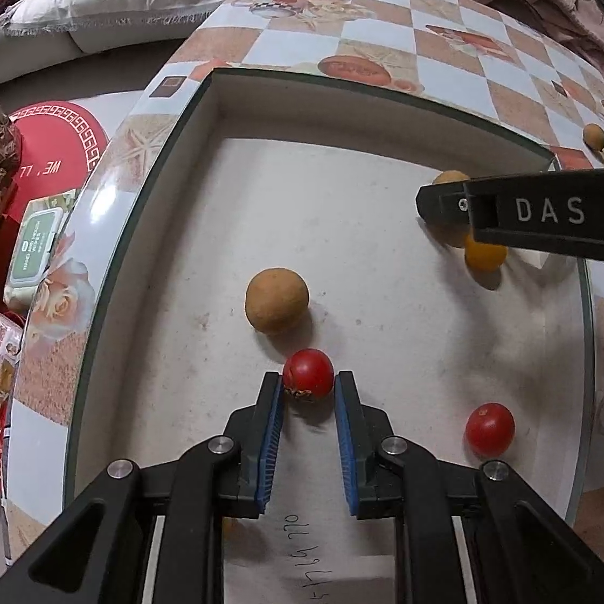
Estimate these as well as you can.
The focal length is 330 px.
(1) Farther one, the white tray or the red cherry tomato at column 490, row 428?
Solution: the white tray
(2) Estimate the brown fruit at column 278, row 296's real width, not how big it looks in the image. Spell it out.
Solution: two centimetres
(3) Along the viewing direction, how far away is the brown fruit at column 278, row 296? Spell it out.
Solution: twelve centimetres
